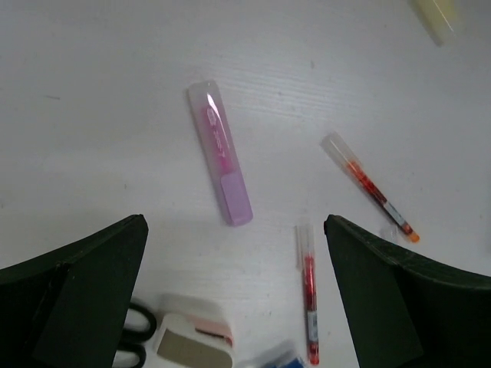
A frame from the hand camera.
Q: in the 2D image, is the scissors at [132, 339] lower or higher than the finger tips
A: Lower.
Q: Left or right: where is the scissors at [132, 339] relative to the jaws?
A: Left.
